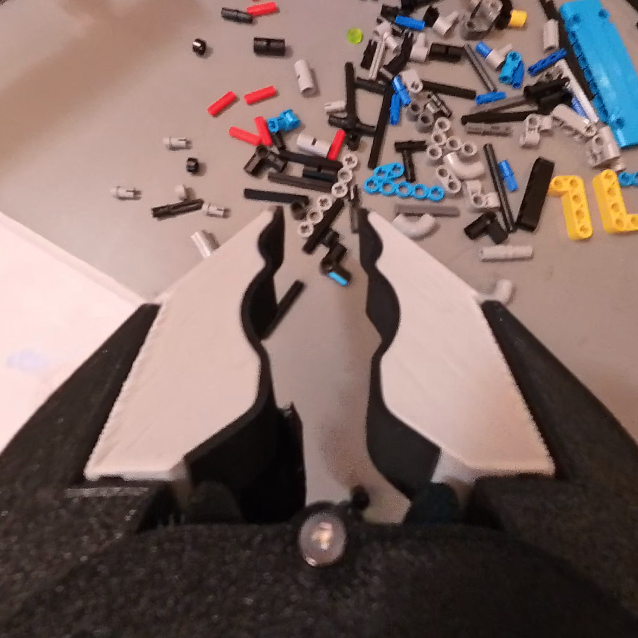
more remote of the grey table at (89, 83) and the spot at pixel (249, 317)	The grey table at (89, 83)
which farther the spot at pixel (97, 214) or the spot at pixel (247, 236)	The spot at pixel (97, 214)
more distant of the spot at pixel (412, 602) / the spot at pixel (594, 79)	The spot at pixel (594, 79)
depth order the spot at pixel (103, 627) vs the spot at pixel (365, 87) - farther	The spot at pixel (365, 87)
